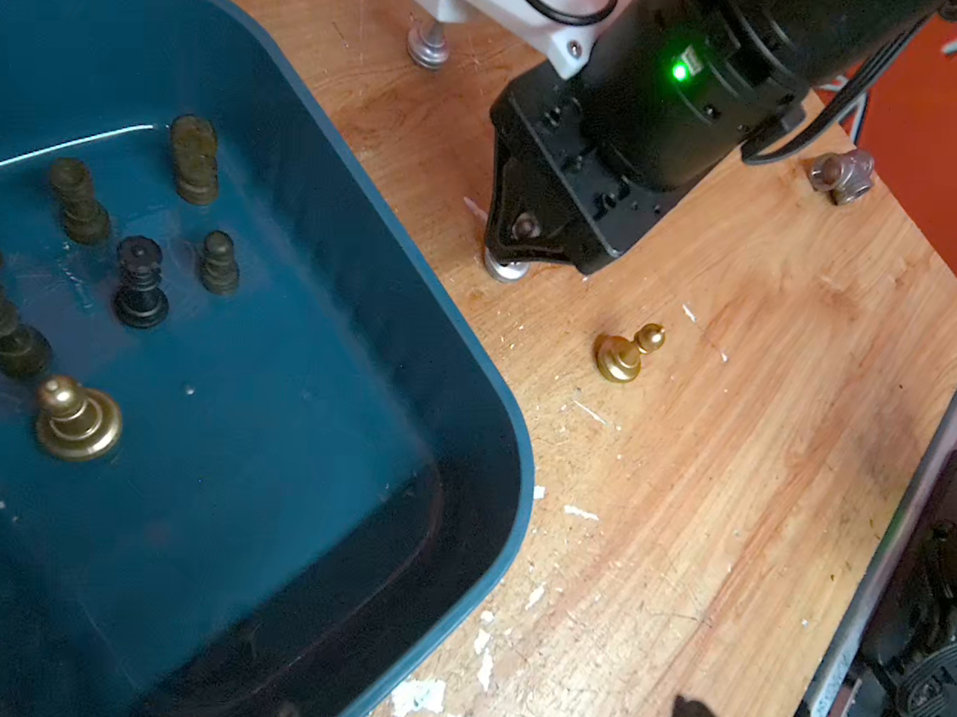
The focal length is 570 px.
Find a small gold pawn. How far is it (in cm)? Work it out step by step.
Pixel: (82, 423)
Edges: (39, 406), (116, 441)
Apparent size = √((116 - 39)² + (441 - 406)²) = 85 px
Physical size ≈ 2.9 cm
Distance from the camera = focal length · physical size / apparent size = 570 · 2.9 / 85 = 19.4 cm
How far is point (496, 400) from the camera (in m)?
0.21
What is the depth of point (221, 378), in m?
0.23
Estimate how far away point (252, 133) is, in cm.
24.2
